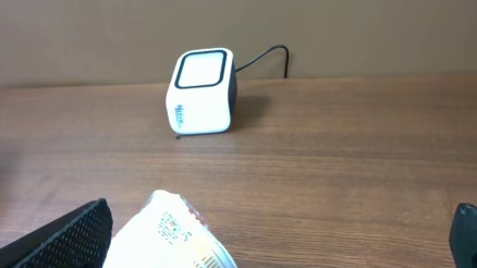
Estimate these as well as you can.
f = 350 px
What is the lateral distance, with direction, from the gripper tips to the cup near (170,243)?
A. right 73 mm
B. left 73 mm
B.

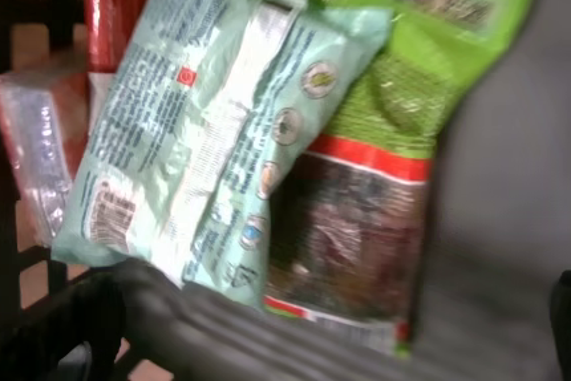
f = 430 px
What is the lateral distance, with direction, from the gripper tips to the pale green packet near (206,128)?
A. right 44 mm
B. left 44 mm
B.

